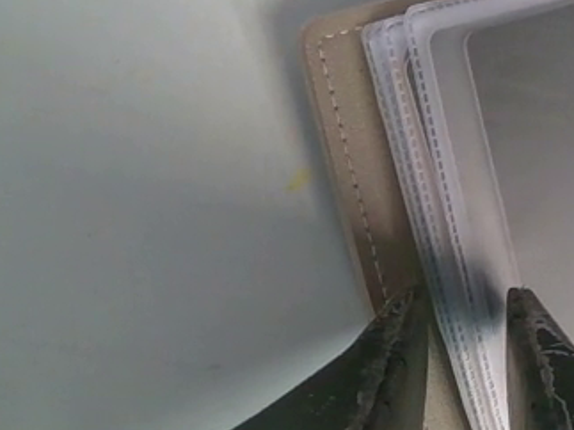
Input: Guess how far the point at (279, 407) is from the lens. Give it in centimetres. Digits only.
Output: 9.1
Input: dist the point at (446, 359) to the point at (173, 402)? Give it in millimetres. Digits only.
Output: 52
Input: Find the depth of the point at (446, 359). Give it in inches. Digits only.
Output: 5.9
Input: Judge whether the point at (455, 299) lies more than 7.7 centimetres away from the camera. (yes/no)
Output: yes
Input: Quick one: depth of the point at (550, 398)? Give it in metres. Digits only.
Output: 0.085
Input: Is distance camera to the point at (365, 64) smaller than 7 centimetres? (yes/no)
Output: no
